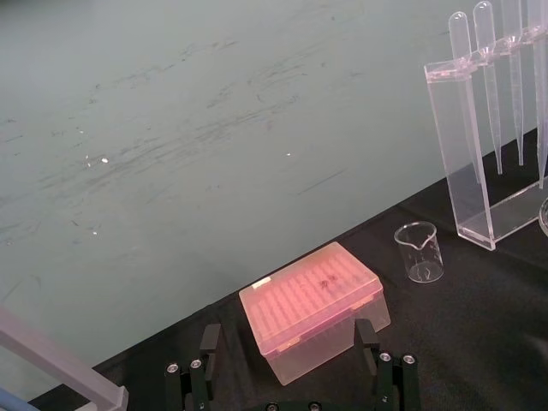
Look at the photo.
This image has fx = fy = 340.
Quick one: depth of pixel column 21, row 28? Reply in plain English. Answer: The z-distance from the camera to pixel column 21, row 28 is 49.4 centimetres.
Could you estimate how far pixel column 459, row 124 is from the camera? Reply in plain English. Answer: Pixel column 459, row 124 is at a depth of 30.5 centimetres.
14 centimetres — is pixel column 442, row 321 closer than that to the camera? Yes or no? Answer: no
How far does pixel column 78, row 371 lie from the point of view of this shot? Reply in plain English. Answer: From the lens, pixel column 78, row 371 is about 33.4 centimetres away.
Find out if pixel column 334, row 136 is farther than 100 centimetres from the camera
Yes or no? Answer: no
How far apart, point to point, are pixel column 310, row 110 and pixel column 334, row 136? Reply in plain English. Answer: distance from pixel column 310, row 110 to pixel column 334, row 136 is roughly 7.6 centimetres
